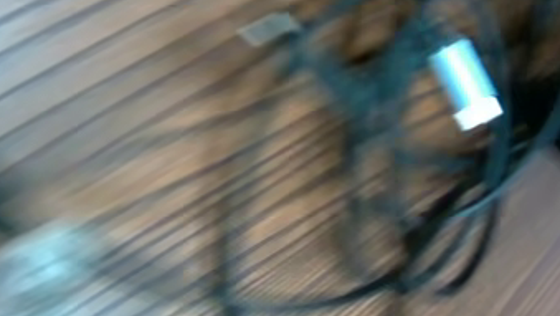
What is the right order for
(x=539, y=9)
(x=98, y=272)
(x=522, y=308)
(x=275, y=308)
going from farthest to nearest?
(x=522, y=308) > (x=539, y=9) > (x=275, y=308) > (x=98, y=272)

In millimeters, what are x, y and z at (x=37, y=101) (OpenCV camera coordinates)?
(-50, -12, 104)

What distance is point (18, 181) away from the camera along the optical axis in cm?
10.4

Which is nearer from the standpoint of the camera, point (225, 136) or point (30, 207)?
point (30, 207)

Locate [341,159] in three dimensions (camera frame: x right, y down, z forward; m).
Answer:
(0.018, 0.001, 0.177)

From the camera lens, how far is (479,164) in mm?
242

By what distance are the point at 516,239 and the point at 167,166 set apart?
214mm

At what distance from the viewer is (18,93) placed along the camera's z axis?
0.10 meters

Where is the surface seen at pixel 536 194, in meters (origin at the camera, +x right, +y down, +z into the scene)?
(0.124, 0.019, 0.289)

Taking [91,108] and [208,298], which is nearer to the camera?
[91,108]

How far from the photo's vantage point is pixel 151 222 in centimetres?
13.0

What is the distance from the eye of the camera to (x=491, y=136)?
0.24 m

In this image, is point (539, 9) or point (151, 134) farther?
point (539, 9)

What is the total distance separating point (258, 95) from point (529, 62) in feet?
0.51

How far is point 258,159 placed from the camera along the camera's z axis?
0.15m

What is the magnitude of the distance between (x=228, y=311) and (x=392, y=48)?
9.8 centimetres

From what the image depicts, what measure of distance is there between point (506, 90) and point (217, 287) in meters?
0.16

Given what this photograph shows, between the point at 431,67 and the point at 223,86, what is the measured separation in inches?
3.68

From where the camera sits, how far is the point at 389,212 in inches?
7.96

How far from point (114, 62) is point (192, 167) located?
0.03m

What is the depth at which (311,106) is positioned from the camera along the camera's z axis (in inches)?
6.40

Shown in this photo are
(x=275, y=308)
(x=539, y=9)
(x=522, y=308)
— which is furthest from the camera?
(x=522, y=308)

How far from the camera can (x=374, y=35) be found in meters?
0.18
